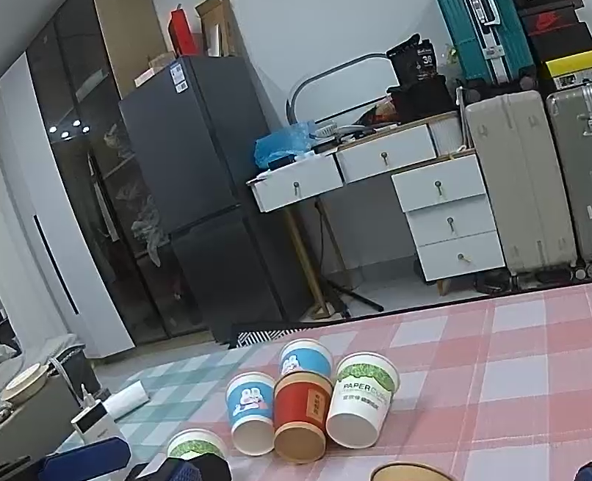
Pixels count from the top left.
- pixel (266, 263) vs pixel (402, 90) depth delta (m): 0.48
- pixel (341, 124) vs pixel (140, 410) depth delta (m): 1.25
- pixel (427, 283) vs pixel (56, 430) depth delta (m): 0.95
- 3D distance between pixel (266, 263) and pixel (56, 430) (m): 1.30
